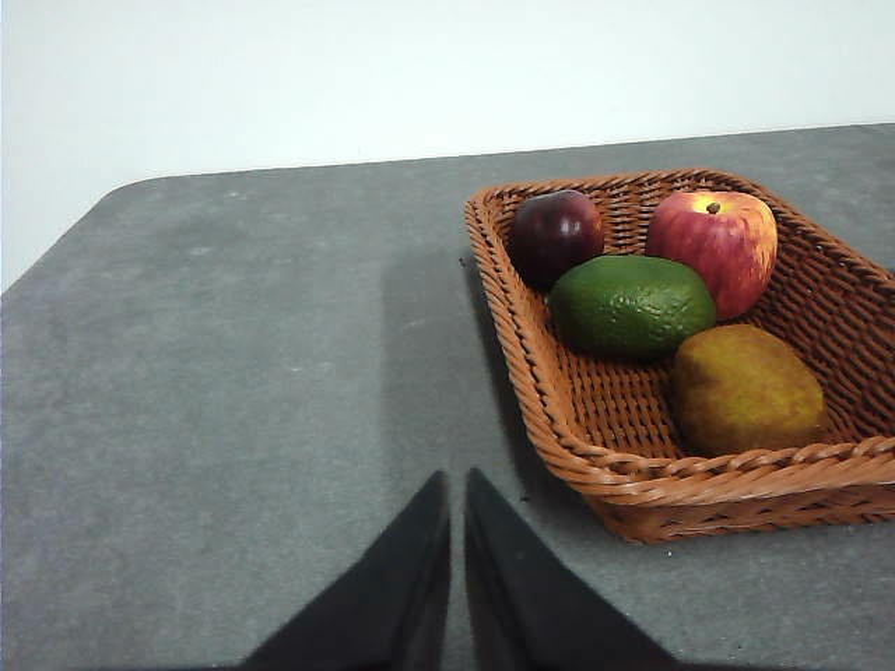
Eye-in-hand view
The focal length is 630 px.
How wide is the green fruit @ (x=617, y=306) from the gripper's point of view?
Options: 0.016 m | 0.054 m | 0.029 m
0.054 m
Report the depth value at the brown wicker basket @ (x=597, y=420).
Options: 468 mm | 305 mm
305 mm
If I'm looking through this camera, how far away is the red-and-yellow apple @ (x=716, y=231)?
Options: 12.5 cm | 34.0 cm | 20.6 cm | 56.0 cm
34.0 cm
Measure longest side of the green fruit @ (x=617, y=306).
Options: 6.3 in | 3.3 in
3.3 in
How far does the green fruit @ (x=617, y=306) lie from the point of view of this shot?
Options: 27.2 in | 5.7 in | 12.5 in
12.5 in
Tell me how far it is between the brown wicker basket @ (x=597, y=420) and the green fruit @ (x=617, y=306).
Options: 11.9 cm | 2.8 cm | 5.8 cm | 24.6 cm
5.8 cm
